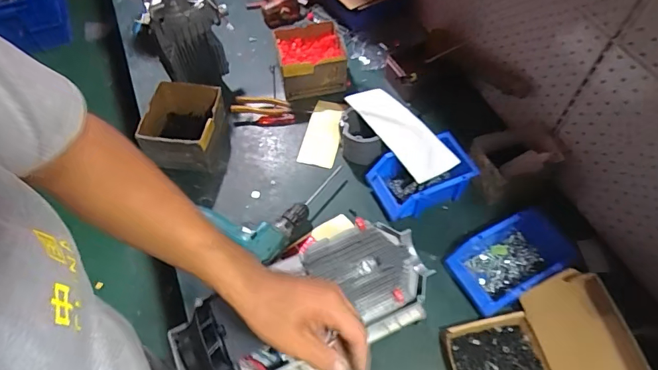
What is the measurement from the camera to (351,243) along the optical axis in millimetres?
624

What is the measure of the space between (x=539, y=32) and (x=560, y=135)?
0.194 meters

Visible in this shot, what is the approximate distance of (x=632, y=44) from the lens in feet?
2.121

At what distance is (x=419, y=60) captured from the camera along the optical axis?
1.020 metres

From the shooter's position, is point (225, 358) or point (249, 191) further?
point (249, 191)

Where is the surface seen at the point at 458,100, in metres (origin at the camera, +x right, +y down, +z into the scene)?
(0.281, -0.183, 0.969)

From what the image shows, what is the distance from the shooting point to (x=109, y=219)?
438 millimetres

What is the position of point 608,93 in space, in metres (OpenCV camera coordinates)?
(0.446, -0.146, 0.714)

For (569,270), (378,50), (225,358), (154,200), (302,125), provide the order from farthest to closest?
(378,50), (302,125), (569,270), (225,358), (154,200)

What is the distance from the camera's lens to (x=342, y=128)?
0.888 metres

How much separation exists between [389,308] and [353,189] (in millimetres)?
328

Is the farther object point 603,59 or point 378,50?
point 378,50

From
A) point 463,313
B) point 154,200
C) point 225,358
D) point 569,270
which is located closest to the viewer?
point 154,200

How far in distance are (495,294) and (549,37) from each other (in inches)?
18.16

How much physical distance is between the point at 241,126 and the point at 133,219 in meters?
0.595

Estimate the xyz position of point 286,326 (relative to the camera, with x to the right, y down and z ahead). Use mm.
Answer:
(-39, 133, 418)

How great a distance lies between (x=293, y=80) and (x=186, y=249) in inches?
25.10

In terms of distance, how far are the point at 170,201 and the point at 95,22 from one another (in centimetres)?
249.9

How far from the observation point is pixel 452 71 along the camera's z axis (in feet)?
3.266

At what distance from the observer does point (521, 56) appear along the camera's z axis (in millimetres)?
867

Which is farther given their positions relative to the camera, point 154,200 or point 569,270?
point 569,270

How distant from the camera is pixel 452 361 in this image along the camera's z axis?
2.255ft

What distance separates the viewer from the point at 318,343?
1.397 ft
